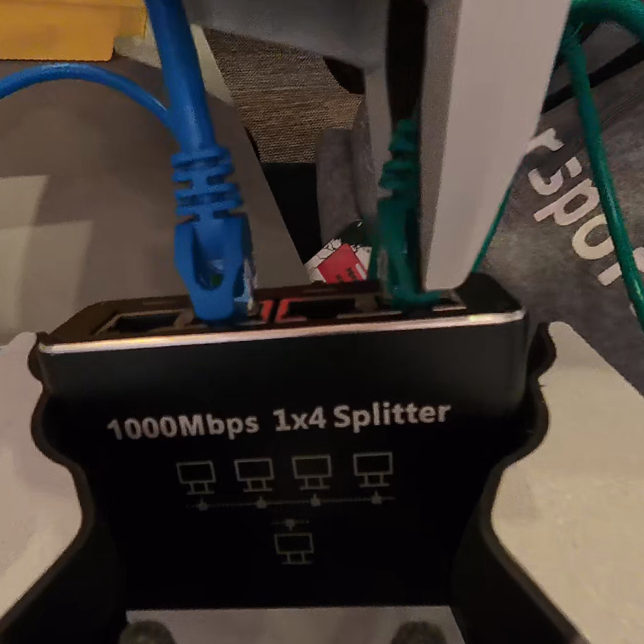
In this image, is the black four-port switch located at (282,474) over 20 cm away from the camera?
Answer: no
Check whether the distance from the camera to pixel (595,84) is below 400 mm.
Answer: yes
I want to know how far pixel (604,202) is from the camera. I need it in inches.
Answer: Approximately 8 in.
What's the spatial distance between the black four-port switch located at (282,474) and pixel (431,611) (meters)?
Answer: That's roughly 0.30 m.
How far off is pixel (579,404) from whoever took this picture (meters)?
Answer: Somewhere near 0.10 m.
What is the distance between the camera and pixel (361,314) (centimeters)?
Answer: Close to 9 cm.
